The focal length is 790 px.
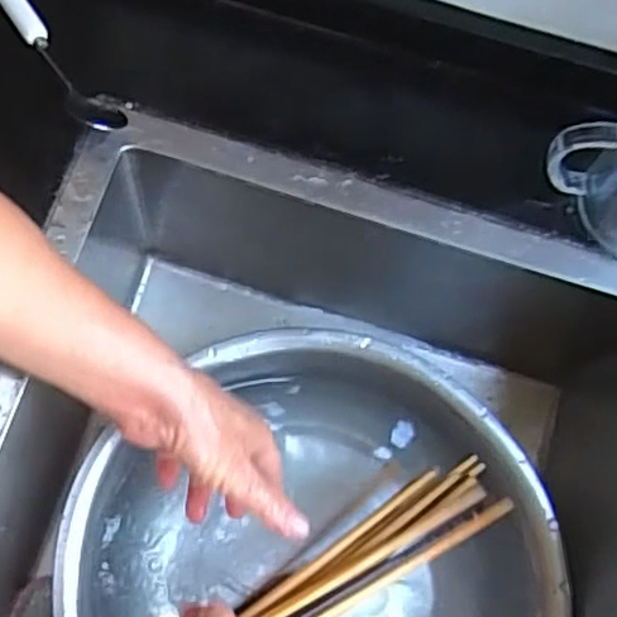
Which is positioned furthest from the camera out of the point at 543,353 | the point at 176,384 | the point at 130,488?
the point at 543,353

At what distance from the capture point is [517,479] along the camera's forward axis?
1.875 ft

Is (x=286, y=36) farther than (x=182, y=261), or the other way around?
(x=182, y=261)

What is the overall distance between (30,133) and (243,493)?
257 mm

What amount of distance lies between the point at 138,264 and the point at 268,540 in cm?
25.7

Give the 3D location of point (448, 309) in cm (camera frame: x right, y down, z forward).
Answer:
(10.5, 0.0, 61.3)

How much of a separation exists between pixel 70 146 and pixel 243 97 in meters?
0.137

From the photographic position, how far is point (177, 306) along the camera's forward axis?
699mm

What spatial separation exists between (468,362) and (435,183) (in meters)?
0.190

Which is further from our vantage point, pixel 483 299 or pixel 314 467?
pixel 314 467

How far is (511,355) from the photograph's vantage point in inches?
25.84

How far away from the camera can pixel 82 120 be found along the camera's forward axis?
472mm

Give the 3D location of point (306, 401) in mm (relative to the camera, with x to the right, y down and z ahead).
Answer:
(-2, 73, 624)

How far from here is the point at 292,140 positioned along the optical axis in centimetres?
56.2

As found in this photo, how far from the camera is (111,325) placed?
1.350ft

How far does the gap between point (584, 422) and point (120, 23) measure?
0.477 m

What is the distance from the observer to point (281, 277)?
0.659 metres

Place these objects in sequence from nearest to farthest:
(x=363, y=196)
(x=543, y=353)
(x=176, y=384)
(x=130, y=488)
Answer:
(x=176, y=384) < (x=363, y=196) < (x=130, y=488) < (x=543, y=353)

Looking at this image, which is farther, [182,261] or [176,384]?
[182,261]

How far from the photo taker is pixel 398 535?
1.623ft

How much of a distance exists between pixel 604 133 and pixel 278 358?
27.0 cm

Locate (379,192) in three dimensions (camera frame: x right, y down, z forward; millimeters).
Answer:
(44, -73, 503)

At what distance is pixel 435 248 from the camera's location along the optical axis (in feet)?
1.684
